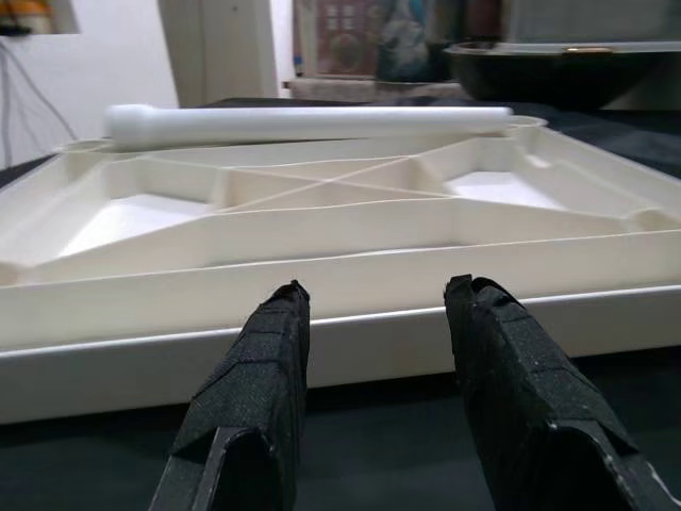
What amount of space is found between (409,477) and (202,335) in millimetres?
83

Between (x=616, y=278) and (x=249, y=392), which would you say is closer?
(x=249, y=392)

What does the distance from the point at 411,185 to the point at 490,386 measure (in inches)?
9.86

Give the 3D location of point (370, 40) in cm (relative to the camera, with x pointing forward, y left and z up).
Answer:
(103.7, -7.3, 50.9)

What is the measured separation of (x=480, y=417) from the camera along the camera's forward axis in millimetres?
80

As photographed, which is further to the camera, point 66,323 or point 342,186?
point 342,186

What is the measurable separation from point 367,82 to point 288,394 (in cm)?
107.5

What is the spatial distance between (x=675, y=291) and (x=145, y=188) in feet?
1.118

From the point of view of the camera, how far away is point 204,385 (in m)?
0.067

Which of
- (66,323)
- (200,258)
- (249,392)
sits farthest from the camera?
(200,258)

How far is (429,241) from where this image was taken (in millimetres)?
228

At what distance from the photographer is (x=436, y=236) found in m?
0.227

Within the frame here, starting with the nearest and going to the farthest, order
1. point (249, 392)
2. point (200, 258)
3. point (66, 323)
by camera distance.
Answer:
point (249, 392)
point (66, 323)
point (200, 258)

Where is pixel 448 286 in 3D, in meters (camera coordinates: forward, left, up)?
(0.105, -0.026, -0.009)

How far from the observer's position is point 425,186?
0.304 metres

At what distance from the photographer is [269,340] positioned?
76mm

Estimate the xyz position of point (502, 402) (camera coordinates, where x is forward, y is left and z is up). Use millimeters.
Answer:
(71, -27, -25)

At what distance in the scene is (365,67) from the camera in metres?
1.062

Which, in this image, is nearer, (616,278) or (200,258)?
(616,278)

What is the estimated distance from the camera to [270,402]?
63 mm

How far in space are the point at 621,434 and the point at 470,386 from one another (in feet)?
0.098

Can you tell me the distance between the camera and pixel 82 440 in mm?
150

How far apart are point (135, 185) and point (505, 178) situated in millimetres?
301
